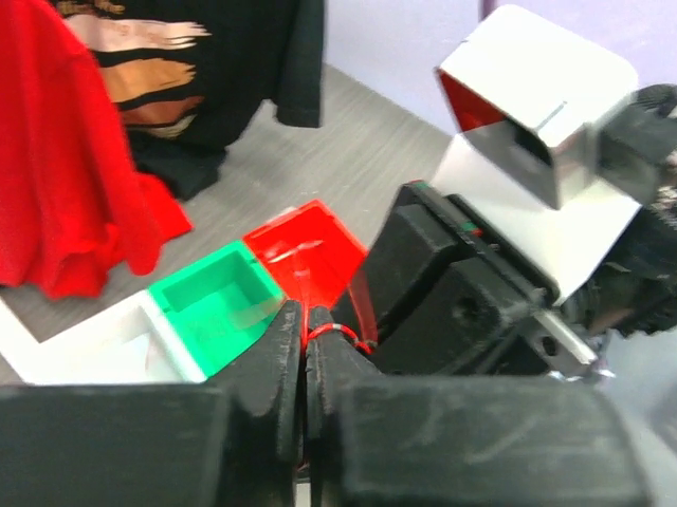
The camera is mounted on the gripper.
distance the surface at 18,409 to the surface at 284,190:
26 in
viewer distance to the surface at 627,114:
4 in
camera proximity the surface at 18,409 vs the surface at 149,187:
the surface at 18,409
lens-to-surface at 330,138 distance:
30 in
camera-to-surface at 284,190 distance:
27 in
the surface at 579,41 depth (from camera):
4 in
